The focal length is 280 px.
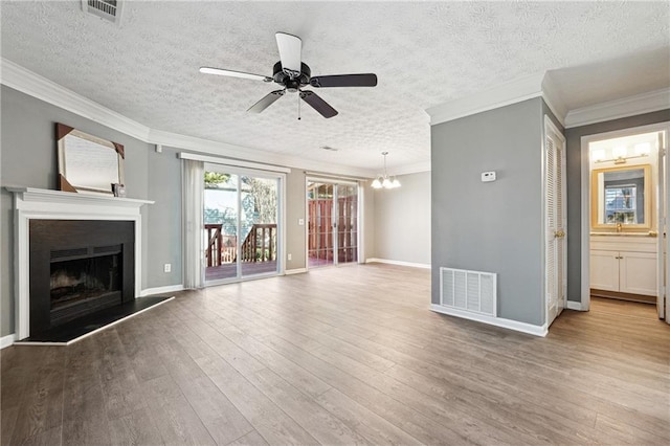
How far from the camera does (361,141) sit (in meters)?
5.23

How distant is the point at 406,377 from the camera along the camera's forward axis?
2.15 meters

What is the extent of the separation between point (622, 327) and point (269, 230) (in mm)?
5627

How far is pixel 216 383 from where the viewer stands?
2.08m

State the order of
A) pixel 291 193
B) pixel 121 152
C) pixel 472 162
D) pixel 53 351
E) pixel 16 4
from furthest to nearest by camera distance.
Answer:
1. pixel 291 193
2. pixel 121 152
3. pixel 472 162
4. pixel 53 351
5. pixel 16 4

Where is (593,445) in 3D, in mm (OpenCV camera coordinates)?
(1354, 1167, 1491)

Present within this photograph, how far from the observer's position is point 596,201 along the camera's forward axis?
4.59m

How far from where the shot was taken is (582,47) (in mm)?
2398

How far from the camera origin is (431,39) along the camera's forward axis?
7.50 ft

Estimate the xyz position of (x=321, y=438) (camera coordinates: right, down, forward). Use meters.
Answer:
(-0.07, 1.17, 1.55)

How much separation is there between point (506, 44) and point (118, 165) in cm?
479

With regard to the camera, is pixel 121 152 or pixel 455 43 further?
pixel 121 152

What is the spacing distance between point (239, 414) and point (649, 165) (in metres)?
6.06

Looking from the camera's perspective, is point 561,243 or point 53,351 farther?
point 561,243

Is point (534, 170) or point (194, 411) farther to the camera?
point (534, 170)

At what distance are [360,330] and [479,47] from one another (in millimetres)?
2889

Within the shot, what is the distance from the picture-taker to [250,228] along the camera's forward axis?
19.4ft

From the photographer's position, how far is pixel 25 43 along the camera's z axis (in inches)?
91.9

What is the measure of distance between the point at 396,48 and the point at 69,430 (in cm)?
345

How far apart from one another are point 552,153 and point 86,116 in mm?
5678

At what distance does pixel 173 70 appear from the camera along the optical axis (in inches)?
109

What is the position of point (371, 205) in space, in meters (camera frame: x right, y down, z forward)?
(1.07, -0.51, 8.41)

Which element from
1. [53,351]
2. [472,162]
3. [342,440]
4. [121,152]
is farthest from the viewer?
[121,152]
